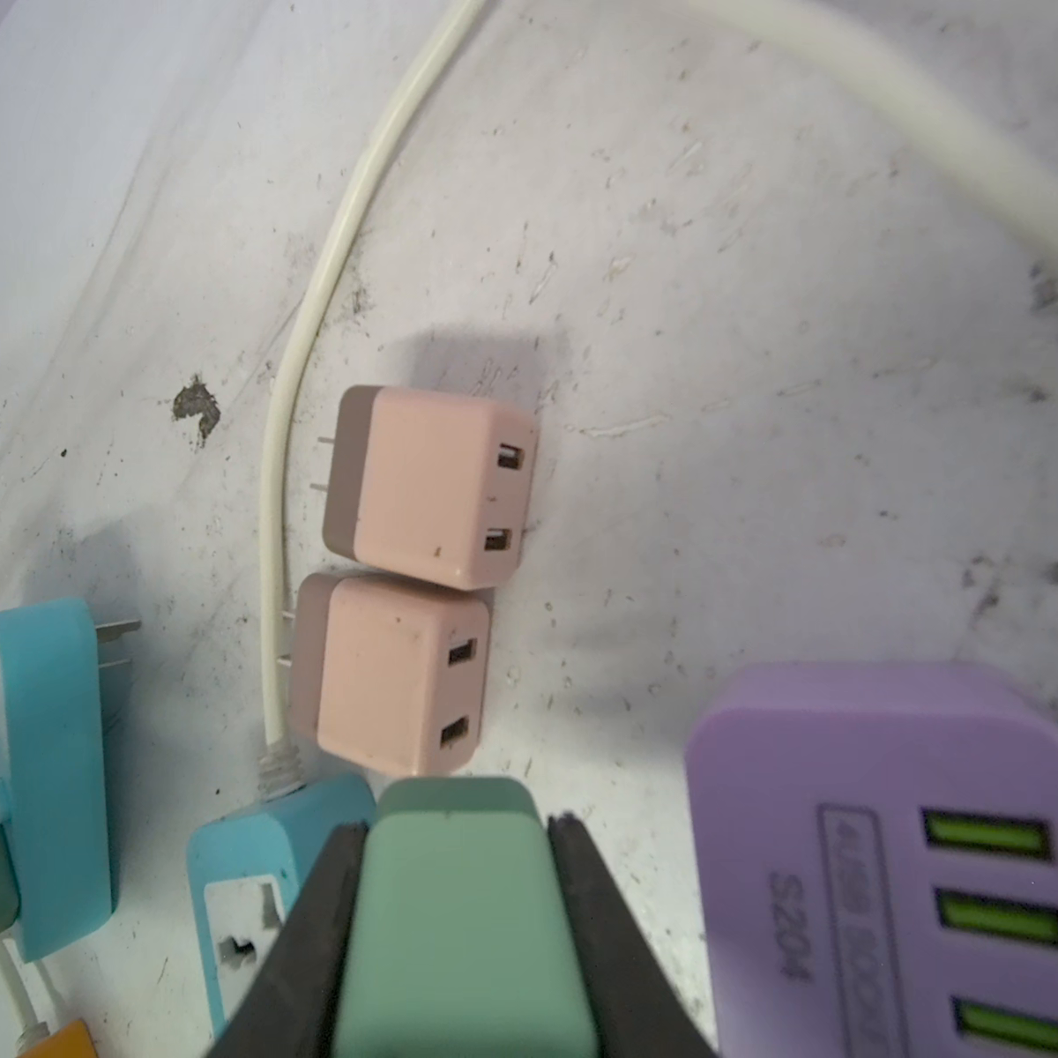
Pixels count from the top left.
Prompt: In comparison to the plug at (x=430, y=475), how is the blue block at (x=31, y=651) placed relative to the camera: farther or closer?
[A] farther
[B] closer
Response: A

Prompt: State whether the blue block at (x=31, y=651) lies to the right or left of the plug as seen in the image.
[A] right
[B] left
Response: B

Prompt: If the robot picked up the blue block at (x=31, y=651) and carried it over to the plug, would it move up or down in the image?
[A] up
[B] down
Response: A

